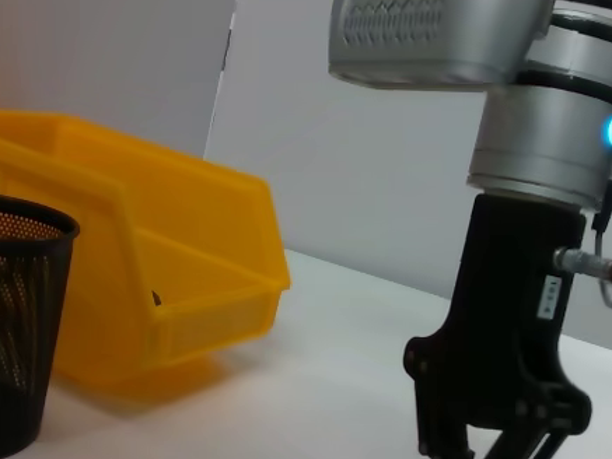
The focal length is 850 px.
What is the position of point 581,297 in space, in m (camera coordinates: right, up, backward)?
(0.797, -0.197, -2.441)

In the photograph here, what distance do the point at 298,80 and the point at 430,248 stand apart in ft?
0.723

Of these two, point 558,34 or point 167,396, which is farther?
point 167,396

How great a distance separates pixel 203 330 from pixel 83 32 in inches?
11.87

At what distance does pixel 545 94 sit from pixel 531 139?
0.056ft

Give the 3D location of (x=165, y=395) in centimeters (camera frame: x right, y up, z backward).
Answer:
(-8.0, -9.6, -49.3)

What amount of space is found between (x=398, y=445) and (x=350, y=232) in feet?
1.370

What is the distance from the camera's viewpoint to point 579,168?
31.1cm

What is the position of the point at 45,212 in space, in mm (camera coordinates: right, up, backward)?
(-128, 9, -426)

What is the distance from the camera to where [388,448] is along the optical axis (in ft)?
1.601

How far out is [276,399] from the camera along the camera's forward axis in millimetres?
521

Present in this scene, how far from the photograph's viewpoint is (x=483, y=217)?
322mm

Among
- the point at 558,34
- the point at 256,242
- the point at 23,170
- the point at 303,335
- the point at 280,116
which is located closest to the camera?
the point at 558,34

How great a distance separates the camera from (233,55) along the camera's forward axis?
0.896 m

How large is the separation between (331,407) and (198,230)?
0.149m

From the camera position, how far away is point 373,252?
35.05 inches

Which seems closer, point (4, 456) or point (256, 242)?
point (4, 456)

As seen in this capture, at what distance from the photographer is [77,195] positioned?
45.3cm

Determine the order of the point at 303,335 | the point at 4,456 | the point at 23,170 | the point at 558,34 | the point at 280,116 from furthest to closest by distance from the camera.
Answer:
the point at 280,116 → the point at 303,335 → the point at 23,170 → the point at 4,456 → the point at 558,34

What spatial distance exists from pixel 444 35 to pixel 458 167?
0.568 meters

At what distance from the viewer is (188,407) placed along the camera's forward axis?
48.3cm

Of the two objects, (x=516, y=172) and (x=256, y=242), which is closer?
(x=516, y=172)

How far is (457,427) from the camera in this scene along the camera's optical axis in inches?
13.02
